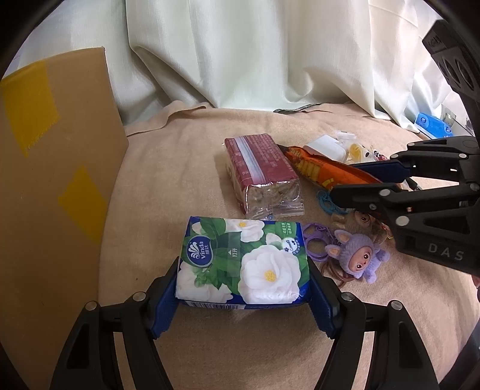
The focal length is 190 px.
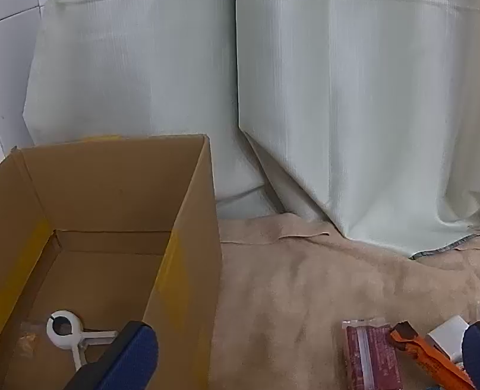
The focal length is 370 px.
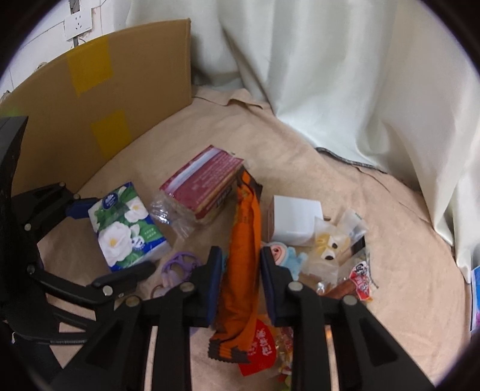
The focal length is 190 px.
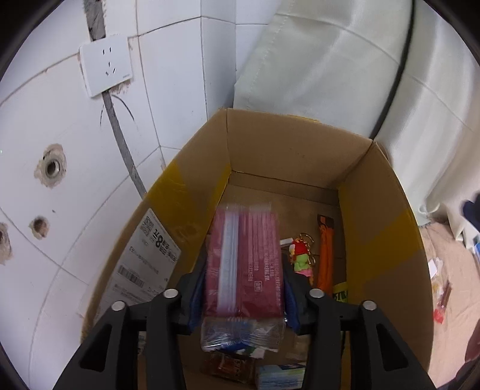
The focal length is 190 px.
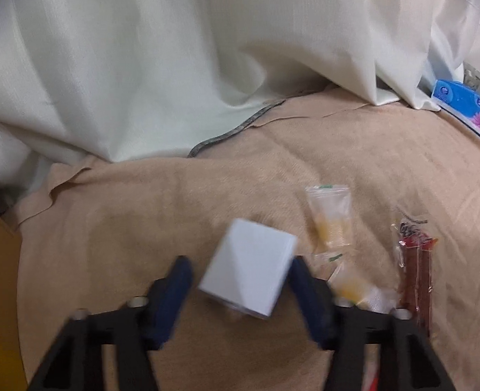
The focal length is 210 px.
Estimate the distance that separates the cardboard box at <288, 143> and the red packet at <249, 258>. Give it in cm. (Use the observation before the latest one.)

approx 22.8 cm

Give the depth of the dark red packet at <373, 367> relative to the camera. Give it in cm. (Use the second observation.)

It's roughly 26.8 cm from the lens.

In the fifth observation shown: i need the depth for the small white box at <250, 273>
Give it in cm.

I'd say 9.9 cm.

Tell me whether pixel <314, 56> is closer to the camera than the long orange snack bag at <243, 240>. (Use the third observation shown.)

no

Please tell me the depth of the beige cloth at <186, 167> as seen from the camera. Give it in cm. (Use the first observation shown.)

Depth: 18.6 cm.

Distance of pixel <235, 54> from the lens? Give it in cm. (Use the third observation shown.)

Maybe 22.8 cm.

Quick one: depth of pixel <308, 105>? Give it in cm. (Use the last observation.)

Approximately 22.3 cm.

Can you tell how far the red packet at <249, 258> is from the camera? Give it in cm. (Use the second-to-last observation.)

9.4 cm, roughly.

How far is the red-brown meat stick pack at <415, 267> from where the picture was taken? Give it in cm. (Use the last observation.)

10.0 cm from the camera.

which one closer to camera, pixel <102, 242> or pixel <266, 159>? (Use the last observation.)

Pixel <102, 242> is nearer.

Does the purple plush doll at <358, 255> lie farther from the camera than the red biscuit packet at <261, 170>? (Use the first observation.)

no

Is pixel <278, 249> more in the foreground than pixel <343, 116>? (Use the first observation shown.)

yes

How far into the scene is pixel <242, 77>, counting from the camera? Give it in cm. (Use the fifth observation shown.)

Maybe 20.8 cm.

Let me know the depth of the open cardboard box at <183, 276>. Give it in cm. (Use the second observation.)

24.8 cm, roughly.

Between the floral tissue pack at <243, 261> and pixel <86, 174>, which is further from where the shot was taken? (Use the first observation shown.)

Pixel <86, 174> is further away.

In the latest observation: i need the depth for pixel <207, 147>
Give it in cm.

About 19.4 cm.

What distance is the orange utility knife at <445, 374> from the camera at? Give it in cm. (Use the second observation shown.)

It's 24.5 cm away.

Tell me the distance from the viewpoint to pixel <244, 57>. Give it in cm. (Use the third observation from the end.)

Estimated at 21.6 cm.

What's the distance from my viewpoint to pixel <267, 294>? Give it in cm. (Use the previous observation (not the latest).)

About 8.4 cm.

